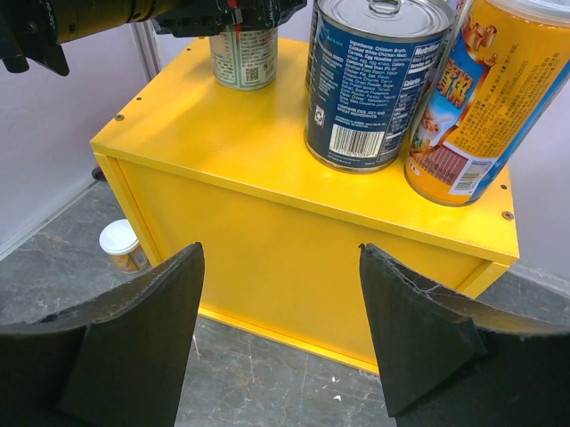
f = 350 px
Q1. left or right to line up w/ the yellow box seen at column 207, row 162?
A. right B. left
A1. B

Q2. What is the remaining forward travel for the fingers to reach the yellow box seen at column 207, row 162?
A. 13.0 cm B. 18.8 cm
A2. A

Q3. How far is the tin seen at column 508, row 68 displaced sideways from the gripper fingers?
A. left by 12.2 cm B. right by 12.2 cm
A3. B

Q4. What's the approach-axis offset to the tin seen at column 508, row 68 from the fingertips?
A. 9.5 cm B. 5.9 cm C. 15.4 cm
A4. A

